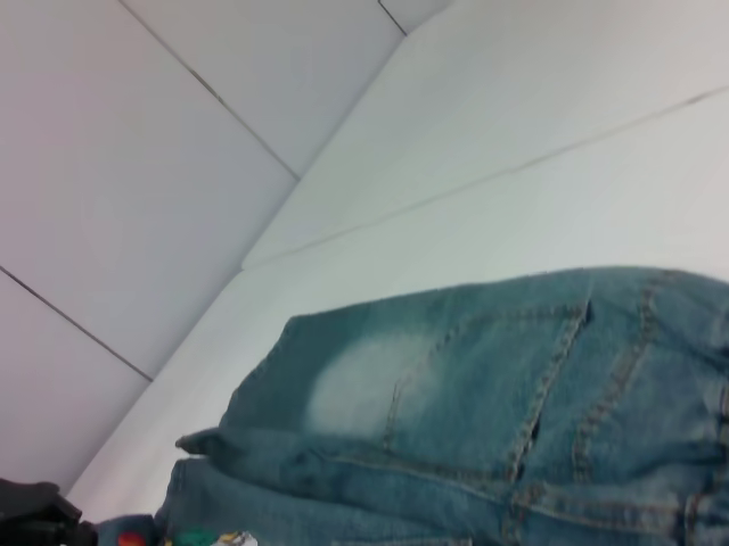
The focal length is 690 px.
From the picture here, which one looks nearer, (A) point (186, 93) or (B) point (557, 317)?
(B) point (557, 317)

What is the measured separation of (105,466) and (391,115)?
590 millimetres

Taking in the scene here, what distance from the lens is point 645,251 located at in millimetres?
391

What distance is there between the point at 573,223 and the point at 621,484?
0.218 meters

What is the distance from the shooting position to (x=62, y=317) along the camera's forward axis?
0.883 meters

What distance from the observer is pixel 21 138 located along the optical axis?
34.46 inches

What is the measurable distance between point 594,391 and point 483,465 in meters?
0.067

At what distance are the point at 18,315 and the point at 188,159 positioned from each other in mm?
311

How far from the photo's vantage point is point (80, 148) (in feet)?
3.006

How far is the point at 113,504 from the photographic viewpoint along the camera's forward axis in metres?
0.705

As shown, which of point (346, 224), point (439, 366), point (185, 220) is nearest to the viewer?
point (439, 366)

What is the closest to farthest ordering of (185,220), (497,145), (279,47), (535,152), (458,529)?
(458,529) < (535,152) < (497,145) < (185,220) < (279,47)

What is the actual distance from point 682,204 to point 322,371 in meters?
0.302

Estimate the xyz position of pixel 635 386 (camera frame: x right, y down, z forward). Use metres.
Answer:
(0.120, 0.050, 0.316)

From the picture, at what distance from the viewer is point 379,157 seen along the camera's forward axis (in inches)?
34.86

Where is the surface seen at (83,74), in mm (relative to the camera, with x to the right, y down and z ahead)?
(-382, -269, 927)

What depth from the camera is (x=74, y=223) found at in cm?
90.2

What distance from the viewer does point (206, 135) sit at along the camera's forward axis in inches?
40.18

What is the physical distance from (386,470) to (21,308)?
2.111 feet

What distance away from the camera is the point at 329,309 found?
2.156 ft

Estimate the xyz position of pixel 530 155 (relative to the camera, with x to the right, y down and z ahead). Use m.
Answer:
(0.133, -0.101, 0.577)

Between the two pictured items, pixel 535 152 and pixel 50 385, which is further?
pixel 50 385

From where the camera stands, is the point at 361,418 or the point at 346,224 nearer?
the point at 361,418
